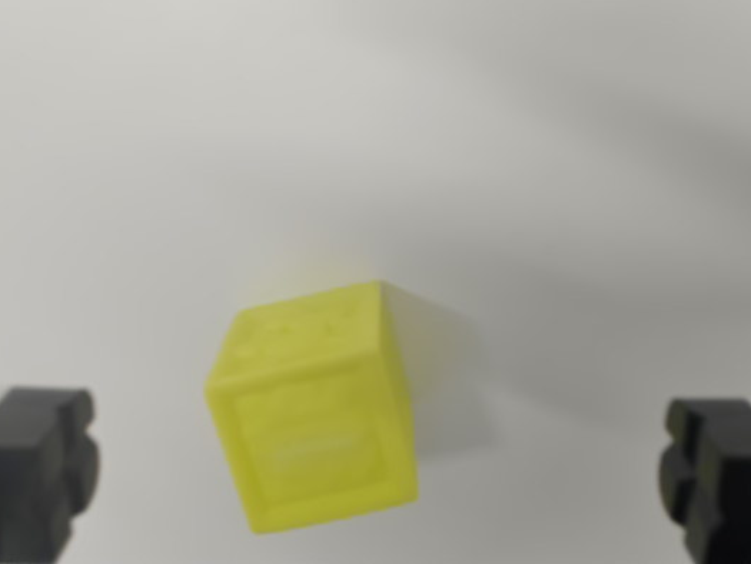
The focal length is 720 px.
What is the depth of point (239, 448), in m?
0.224
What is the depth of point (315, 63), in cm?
24.0
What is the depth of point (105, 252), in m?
0.257
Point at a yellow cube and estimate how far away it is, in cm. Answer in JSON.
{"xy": [306, 385], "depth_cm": 21.8}
